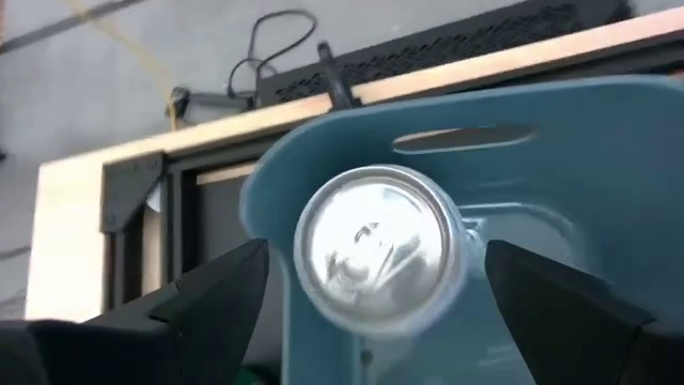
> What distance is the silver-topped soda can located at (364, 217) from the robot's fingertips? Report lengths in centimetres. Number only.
2.2
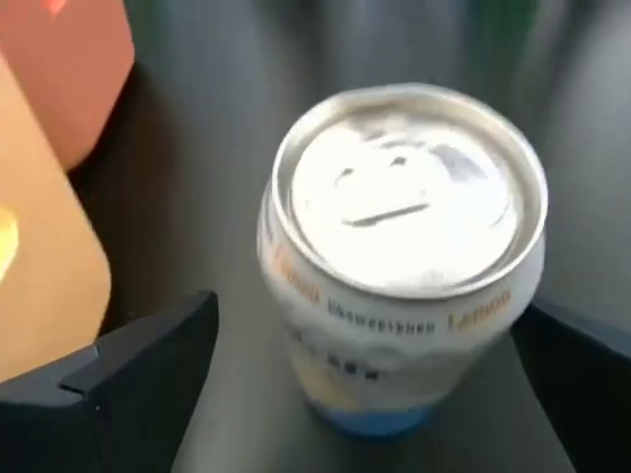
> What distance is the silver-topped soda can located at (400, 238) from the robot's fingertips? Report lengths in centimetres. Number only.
3.2
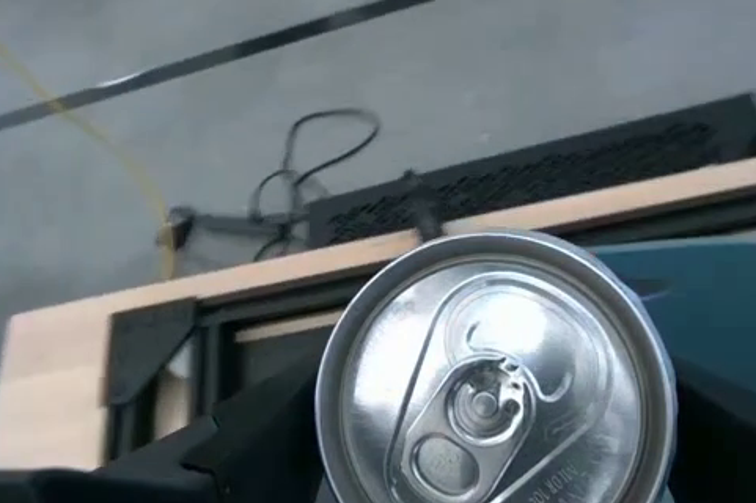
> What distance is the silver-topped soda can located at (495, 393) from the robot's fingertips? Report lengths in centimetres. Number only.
2.8
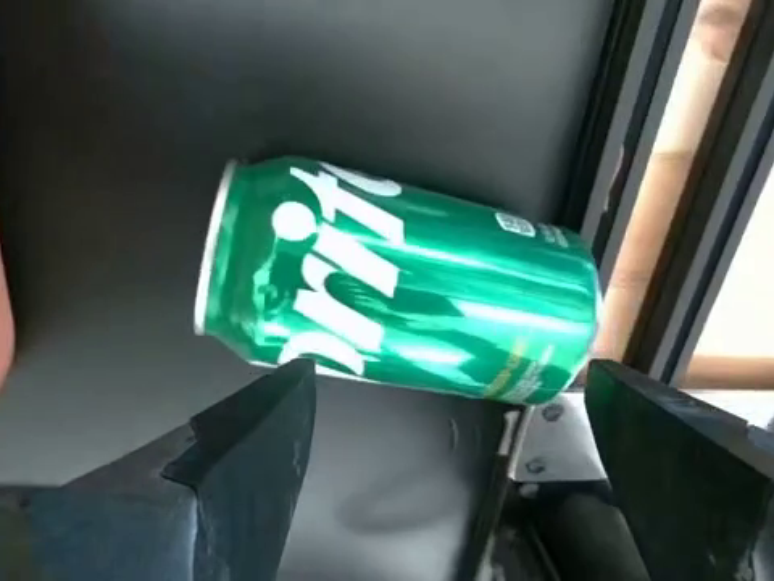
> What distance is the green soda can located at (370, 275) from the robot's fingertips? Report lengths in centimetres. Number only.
5.3
